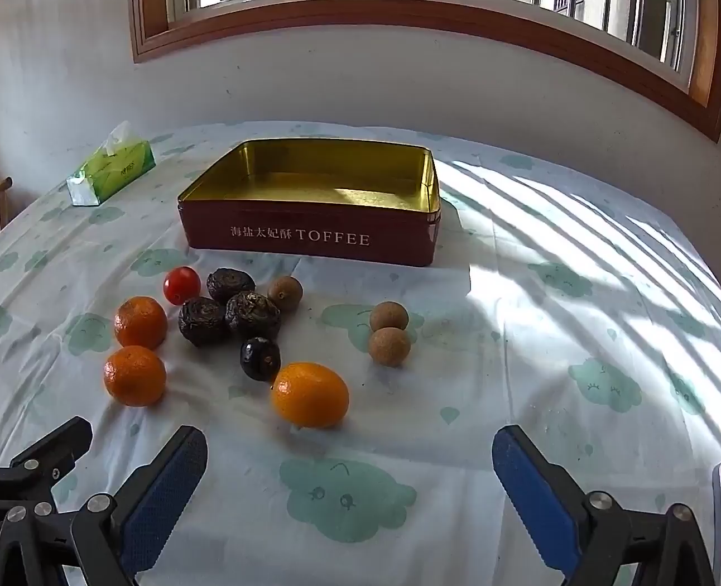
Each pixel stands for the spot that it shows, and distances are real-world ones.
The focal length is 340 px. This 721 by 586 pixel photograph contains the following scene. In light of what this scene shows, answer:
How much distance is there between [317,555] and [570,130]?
82.1 centimetres

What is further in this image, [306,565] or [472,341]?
[472,341]

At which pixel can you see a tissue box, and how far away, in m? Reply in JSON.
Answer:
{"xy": [111, 171], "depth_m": 0.397}

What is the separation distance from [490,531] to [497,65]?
0.760 m

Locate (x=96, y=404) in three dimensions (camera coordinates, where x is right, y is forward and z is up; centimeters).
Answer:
(-18.0, 17.4, -7.0)

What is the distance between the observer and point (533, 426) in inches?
7.07

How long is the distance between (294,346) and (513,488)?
6.50 inches

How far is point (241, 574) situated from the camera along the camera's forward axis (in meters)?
0.115

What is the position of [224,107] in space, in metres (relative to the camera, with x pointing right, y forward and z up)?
(-0.349, 0.759, 0.497)

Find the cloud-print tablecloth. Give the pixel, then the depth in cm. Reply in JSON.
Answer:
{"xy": [548, 341], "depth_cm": 23.2}

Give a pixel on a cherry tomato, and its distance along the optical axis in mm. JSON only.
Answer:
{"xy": [182, 284], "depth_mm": 233}

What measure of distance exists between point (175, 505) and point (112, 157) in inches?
21.72

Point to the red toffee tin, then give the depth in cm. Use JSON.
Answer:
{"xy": [307, 237], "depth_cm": 28.3}

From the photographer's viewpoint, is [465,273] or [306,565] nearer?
[306,565]

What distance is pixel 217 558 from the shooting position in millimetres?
119

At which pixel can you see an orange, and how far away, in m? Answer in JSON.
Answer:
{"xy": [309, 394], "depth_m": 0.164}

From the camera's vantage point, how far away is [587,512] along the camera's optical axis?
0.177 feet

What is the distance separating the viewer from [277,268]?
11.00 inches

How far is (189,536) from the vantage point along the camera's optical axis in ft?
0.409

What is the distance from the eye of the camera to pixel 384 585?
0.381 feet

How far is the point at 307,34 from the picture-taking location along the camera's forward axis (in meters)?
0.606

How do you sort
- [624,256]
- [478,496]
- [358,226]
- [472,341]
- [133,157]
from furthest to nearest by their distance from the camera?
[133,157] > [624,256] > [358,226] > [472,341] > [478,496]
